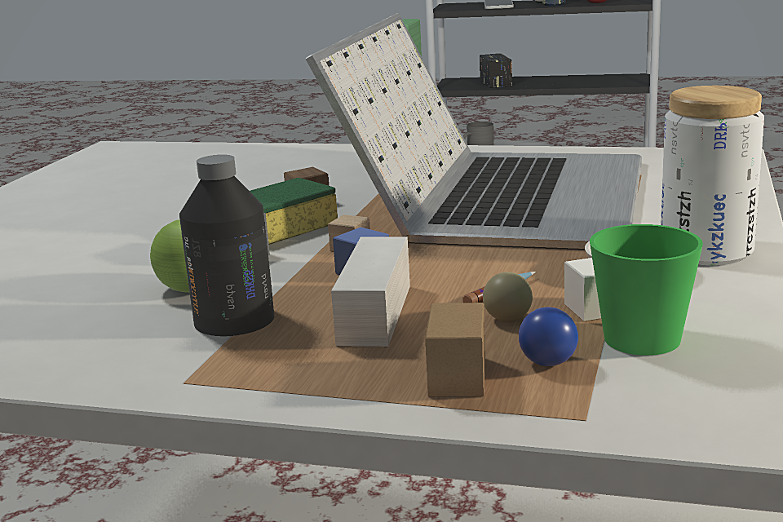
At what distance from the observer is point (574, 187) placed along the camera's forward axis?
111.2 cm

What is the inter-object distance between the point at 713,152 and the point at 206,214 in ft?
1.412

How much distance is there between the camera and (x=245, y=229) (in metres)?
0.791

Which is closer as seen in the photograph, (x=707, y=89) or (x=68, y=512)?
(x=707, y=89)

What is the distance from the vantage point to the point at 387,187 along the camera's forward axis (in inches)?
39.10

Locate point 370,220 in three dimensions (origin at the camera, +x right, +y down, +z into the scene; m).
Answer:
(-0.022, -0.043, 1.079)

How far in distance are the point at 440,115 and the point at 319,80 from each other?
0.297 meters

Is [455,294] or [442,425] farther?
[455,294]

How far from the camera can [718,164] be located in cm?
86.4

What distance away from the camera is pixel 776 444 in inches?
24.26

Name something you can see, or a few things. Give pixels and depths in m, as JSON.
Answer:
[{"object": "box", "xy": [455, 350], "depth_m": 0.683}, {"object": "bottle", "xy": [226, 253], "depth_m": 0.790}]

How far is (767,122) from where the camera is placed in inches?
162.60

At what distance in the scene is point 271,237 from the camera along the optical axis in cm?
102.2

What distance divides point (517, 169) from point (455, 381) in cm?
54.6

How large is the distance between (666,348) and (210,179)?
1.217 feet

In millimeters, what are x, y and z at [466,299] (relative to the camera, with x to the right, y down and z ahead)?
(62, 32, 840)

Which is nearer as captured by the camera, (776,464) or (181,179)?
(776,464)

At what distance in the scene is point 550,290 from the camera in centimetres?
86.6
